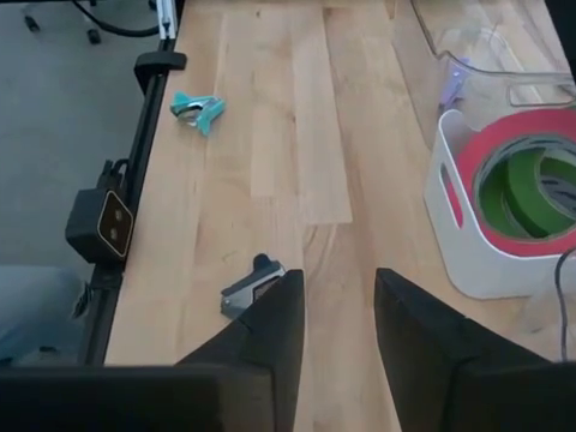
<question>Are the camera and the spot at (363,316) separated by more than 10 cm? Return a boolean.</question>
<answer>True</answer>
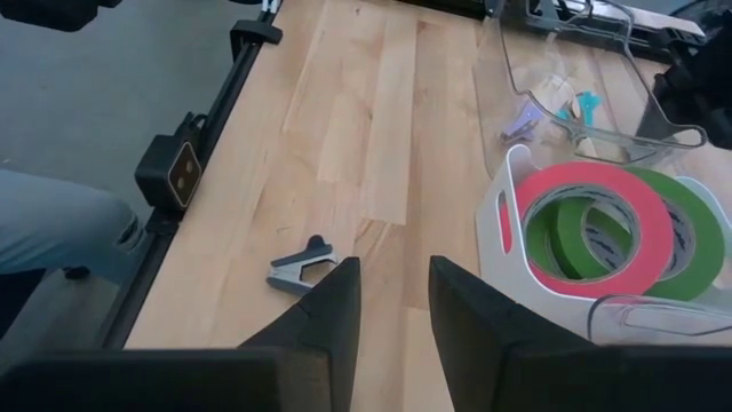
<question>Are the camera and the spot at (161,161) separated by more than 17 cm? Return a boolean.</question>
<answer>True</answer>
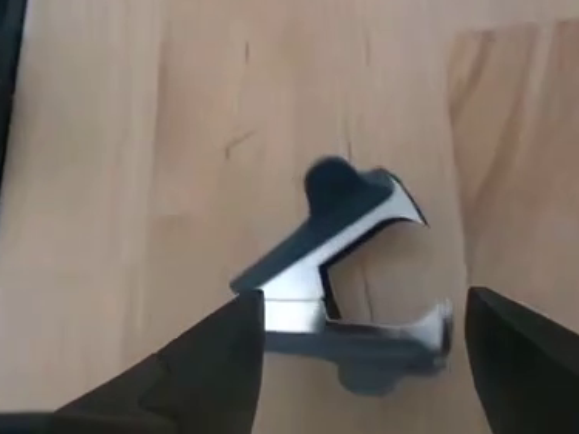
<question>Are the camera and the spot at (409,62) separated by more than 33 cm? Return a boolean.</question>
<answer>False</answer>
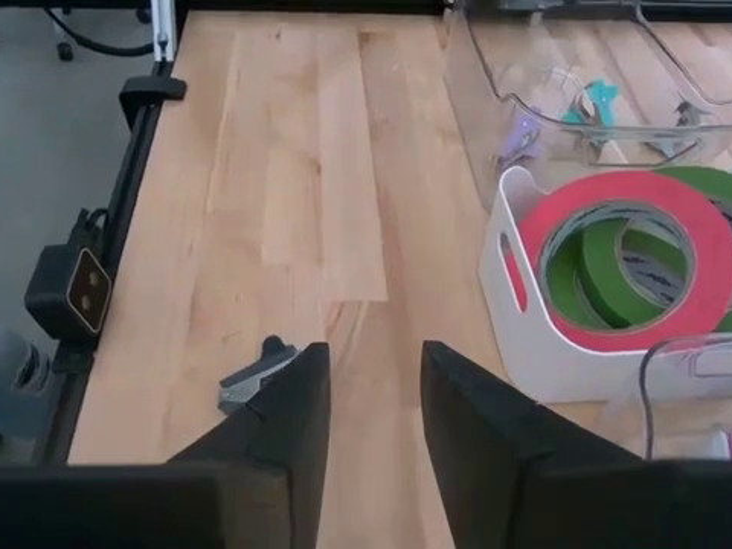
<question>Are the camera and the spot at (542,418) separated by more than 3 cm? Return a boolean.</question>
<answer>True</answer>
